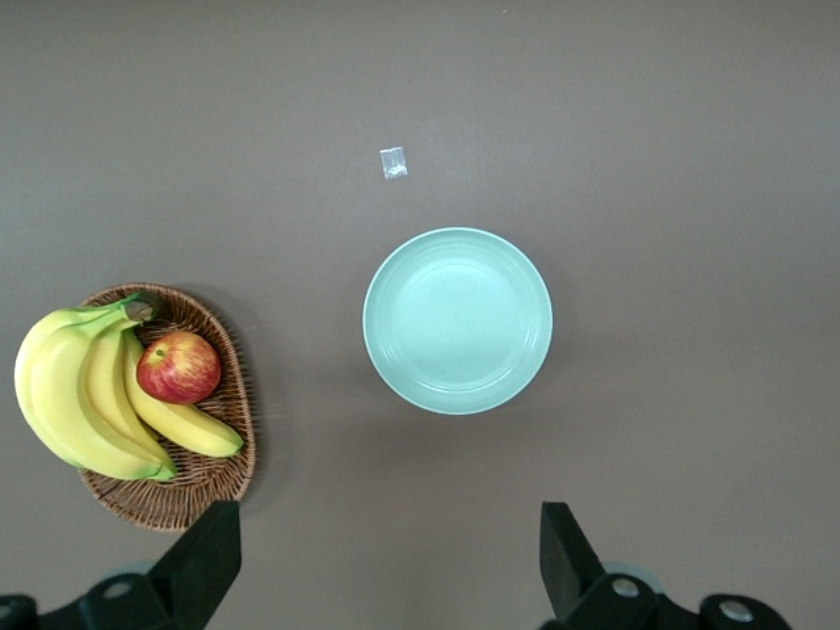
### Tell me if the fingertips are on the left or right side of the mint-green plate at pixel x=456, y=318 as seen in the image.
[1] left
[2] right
1

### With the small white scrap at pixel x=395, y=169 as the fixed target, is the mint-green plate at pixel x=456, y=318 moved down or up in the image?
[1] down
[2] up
2

